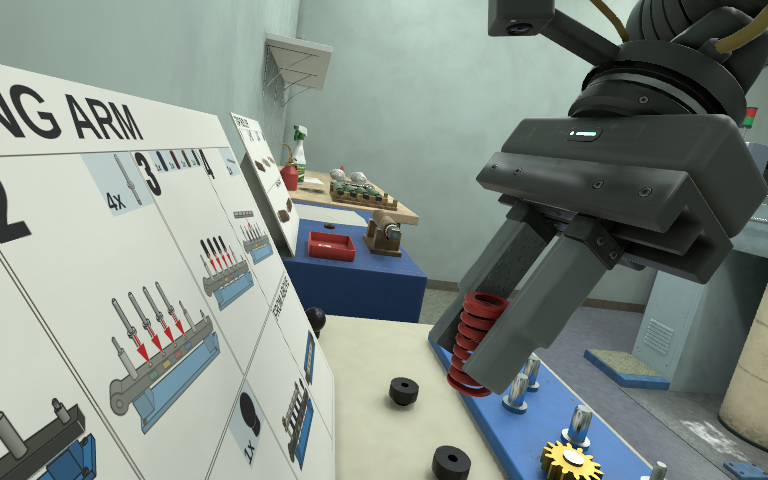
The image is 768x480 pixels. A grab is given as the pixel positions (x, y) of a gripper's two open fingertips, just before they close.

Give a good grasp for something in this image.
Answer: [[378, 392], [426, 404]]

